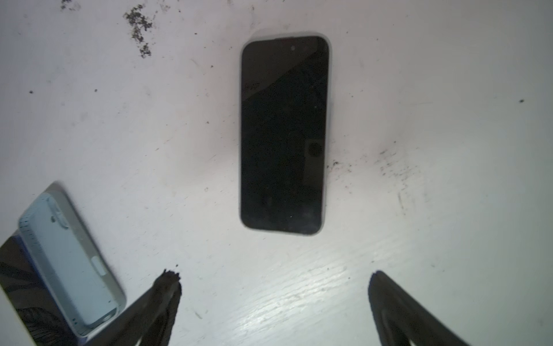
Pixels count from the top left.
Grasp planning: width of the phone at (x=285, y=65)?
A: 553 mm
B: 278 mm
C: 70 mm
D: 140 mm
C
